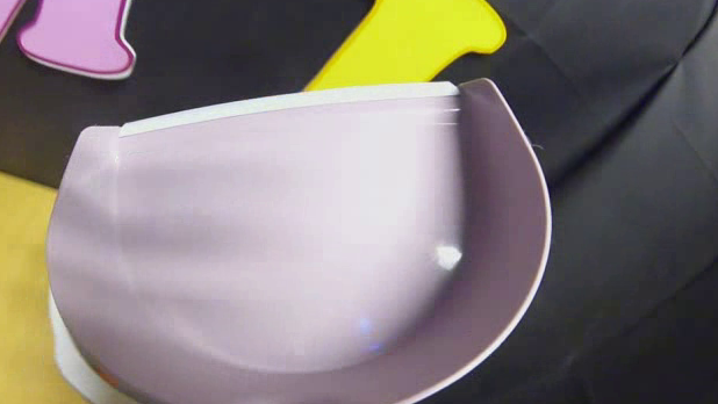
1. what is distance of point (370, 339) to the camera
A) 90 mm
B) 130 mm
B) 130 mm
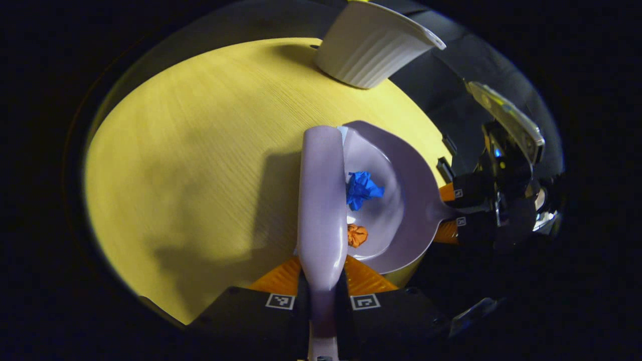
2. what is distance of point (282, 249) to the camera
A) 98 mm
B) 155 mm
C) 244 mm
B) 155 mm
